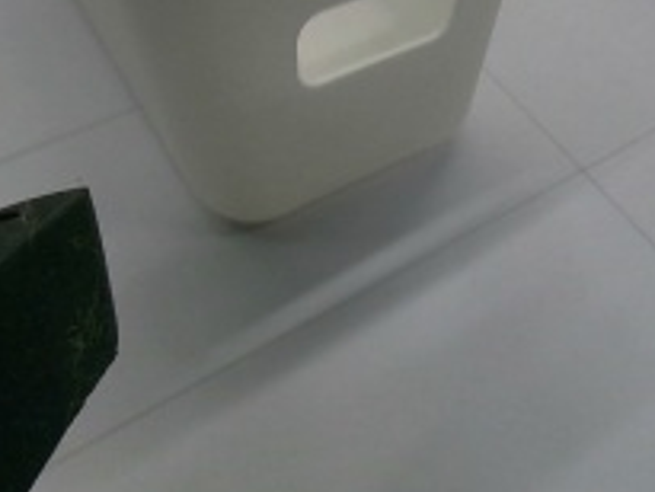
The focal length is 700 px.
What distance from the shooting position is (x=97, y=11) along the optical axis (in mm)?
222

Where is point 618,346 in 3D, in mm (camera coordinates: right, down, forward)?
(79, 27, 179)

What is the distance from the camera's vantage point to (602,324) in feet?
0.601

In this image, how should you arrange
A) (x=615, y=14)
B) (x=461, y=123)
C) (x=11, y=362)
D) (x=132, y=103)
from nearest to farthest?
(x=11, y=362), (x=461, y=123), (x=132, y=103), (x=615, y=14)

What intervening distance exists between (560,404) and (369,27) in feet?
0.466

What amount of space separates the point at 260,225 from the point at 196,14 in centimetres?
8.2

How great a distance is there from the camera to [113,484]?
0.166 metres

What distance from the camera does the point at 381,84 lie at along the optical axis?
0.556 ft

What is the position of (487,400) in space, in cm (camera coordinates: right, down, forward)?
(4.1, 4.0, 17.3)

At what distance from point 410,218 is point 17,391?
14.3 centimetres

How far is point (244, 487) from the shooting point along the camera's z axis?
0.164 m

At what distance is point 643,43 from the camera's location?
24.1cm

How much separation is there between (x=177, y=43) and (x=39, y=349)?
7.7 centimetres

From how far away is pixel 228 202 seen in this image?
188 mm

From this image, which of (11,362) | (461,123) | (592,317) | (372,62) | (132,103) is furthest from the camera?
(132,103)

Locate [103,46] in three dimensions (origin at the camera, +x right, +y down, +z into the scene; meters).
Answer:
(-0.073, -0.066, 0.243)

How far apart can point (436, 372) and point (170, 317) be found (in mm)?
71

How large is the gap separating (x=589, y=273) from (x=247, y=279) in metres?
0.097

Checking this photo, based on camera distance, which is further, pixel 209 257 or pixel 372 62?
pixel 209 257

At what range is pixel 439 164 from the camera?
0.214 m

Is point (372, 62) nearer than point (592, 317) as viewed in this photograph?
Yes

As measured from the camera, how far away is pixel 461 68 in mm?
183
